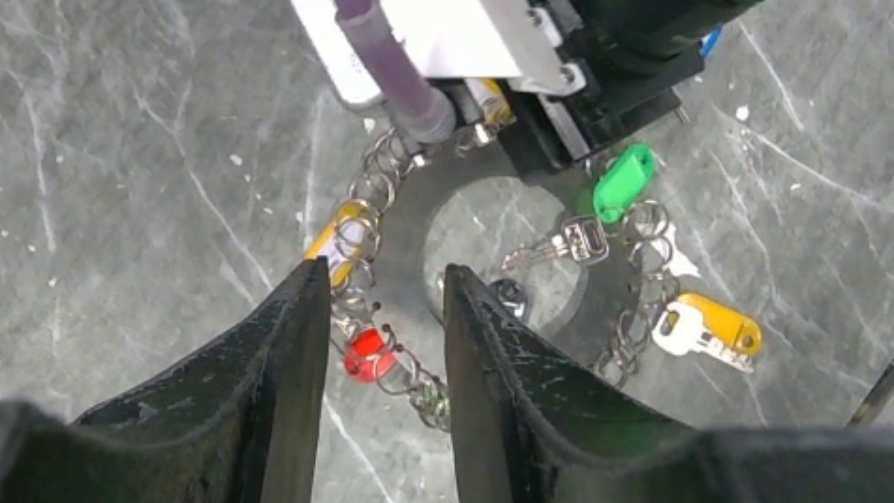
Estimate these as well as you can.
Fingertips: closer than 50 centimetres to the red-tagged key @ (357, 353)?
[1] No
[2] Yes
2
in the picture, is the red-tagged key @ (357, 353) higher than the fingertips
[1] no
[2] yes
1
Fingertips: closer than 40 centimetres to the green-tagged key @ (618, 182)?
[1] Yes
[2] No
1
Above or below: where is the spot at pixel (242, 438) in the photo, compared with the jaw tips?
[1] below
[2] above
1
